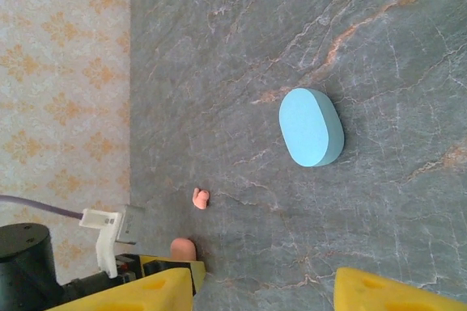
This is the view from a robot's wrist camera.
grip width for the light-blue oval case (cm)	4.5
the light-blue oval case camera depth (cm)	22.3
